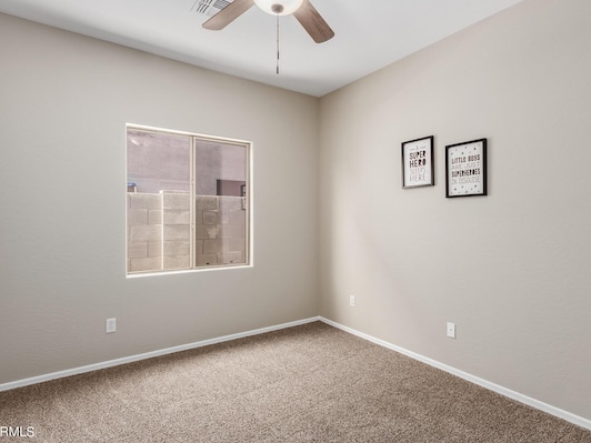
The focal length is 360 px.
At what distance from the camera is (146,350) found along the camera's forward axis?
322 centimetres

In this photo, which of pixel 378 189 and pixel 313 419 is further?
pixel 378 189

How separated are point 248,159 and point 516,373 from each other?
3.01 m

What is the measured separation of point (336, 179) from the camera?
401 cm

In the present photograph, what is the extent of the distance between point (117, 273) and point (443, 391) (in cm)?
270

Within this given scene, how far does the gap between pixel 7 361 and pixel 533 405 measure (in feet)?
11.9

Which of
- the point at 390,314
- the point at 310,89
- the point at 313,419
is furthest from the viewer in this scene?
the point at 310,89

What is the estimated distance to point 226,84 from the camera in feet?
11.9

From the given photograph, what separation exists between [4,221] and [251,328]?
2.27 m

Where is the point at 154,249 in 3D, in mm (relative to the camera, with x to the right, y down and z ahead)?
(-1286, 254, 3380)

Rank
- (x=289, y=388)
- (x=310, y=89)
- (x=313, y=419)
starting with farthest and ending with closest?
1. (x=310, y=89)
2. (x=289, y=388)
3. (x=313, y=419)

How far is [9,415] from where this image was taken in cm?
233

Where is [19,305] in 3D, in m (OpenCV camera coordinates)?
(-1.99, 0.61, 2.71)

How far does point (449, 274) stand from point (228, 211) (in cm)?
224

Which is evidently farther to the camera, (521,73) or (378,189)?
(378,189)

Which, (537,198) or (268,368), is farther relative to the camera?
(268,368)

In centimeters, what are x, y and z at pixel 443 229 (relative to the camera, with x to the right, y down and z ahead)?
(120, 6, 286)

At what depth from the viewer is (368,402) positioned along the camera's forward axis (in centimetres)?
240

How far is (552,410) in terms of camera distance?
220cm

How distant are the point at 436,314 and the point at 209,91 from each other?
2.91 m

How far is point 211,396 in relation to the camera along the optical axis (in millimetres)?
2520

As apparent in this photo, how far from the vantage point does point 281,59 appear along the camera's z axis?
10.7 feet

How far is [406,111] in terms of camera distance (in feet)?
10.4
